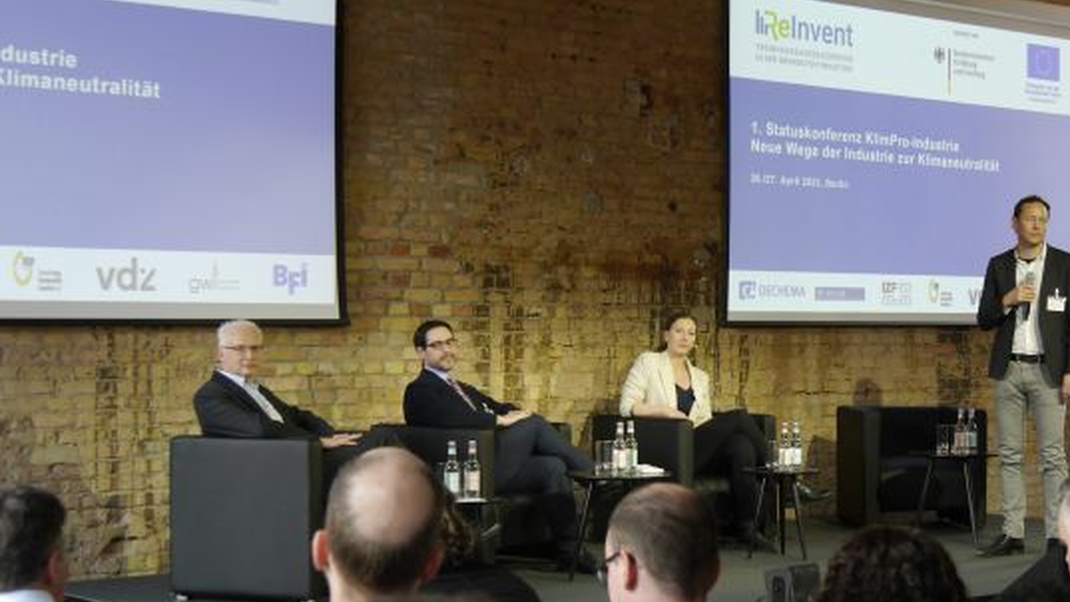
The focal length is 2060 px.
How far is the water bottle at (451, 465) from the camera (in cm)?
822.0
